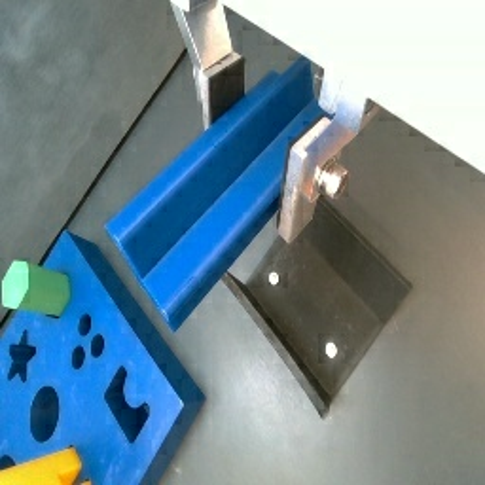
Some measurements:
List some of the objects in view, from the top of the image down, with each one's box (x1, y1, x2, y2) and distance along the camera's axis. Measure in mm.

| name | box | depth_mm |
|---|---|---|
| black metal bracket | [224, 201, 411, 417] | 290 |
| blue shape sorting board | [0, 233, 203, 485] | 306 |
| green hexagonal peg | [2, 261, 70, 316] | 297 |

